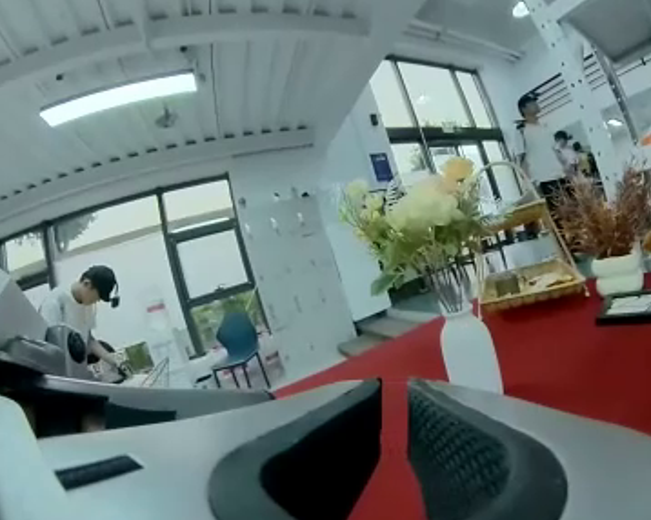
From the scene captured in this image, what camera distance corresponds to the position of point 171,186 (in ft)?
10.800

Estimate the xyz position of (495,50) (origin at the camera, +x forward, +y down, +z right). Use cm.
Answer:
(430.1, -469.5, 348.0)

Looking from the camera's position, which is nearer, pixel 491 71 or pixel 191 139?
pixel 191 139

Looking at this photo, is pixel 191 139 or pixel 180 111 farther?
pixel 191 139

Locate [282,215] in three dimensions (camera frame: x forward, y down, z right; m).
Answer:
(3.034, -0.482, -0.473)

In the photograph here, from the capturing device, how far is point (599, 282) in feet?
1.143

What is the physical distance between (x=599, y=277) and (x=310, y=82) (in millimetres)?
2967

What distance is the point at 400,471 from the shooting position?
0.225 meters

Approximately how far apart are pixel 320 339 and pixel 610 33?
3.190 meters

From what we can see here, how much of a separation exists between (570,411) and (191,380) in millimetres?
3293

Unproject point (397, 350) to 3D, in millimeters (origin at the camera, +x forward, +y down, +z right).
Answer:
(564, 197, 149)

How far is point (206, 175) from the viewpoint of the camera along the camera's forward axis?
10.870 feet

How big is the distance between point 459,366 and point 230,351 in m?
2.788

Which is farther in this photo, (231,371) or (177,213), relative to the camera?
(177,213)

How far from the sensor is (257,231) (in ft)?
9.727

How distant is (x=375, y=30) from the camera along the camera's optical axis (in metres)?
1.768

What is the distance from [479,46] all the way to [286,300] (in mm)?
6253

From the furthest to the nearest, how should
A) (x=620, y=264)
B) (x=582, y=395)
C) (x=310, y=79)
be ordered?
(x=310, y=79), (x=620, y=264), (x=582, y=395)

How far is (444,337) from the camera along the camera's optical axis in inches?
11.38

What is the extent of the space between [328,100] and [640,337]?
3.270 meters

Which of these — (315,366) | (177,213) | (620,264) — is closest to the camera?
(620,264)

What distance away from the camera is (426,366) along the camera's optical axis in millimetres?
434

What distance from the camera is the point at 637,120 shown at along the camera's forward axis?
0.526 meters
